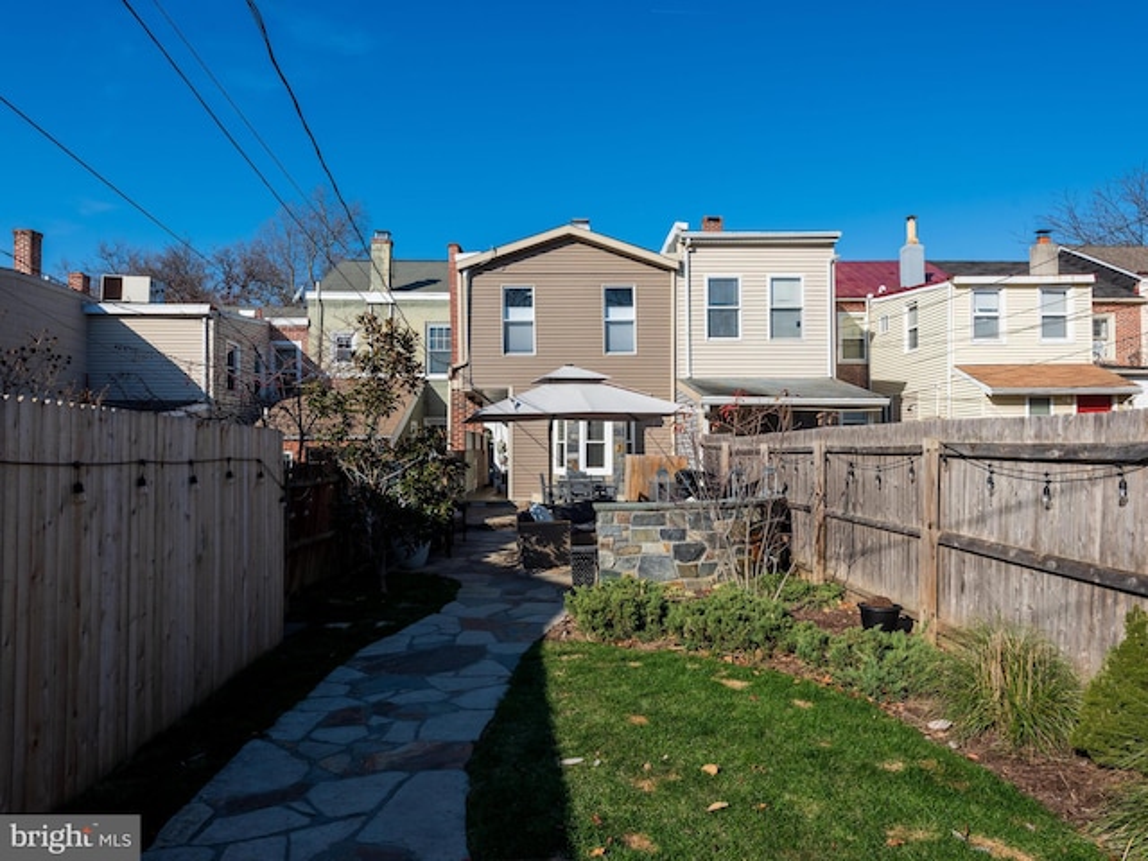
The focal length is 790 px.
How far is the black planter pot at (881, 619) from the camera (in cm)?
614.6
